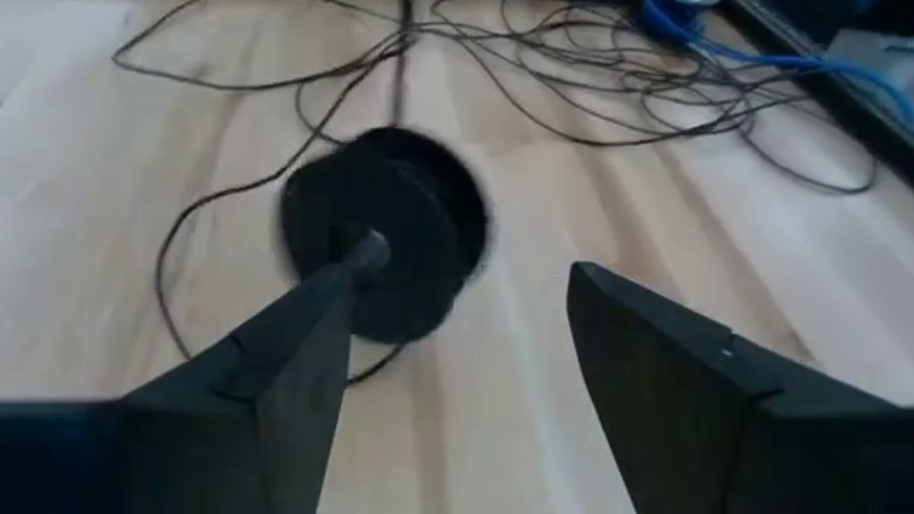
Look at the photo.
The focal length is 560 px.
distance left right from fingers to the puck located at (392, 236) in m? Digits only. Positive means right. -0.016
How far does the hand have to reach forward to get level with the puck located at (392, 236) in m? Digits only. 0.057
